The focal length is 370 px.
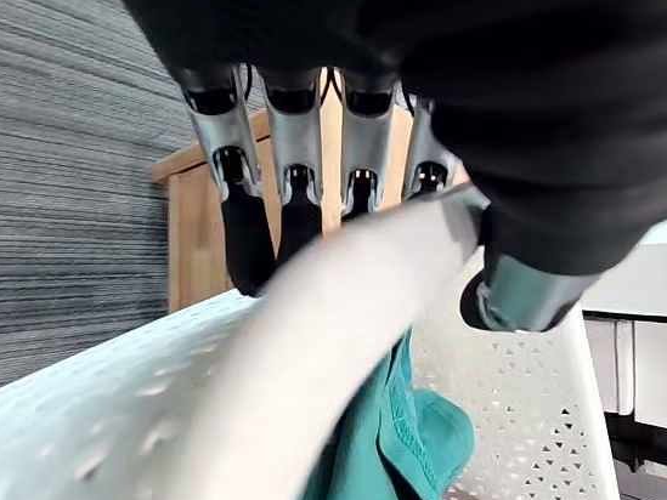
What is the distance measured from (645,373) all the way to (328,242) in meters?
0.725

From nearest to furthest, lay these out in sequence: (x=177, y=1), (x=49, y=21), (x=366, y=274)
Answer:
(x=177, y=1), (x=366, y=274), (x=49, y=21)

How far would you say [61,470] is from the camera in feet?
0.299

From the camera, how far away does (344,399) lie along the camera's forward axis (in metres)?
0.082

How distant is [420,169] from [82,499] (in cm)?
12.5

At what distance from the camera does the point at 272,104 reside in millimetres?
115

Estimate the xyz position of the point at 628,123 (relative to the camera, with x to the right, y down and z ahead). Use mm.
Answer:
(41, -18, 49)

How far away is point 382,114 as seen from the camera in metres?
0.126

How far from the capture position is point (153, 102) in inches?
26.11

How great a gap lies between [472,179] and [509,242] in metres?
0.018

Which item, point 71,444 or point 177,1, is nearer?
point 177,1

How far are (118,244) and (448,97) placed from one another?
67.4cm

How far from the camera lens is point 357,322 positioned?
0.081 m

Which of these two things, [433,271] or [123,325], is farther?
[123,325]

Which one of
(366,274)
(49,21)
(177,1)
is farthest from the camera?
(49,21)

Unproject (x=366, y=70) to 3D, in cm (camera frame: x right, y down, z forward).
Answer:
(0.6, -3.5, 7.2)

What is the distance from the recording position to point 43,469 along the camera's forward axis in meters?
0.093

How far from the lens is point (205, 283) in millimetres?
460

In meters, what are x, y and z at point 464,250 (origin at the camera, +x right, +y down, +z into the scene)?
(0.034, 0.000, 0.092)

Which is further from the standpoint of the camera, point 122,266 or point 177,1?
point 122,266

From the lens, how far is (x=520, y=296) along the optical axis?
8.8cm

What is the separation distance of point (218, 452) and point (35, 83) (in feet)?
2.278

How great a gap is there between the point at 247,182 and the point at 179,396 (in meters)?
0.066
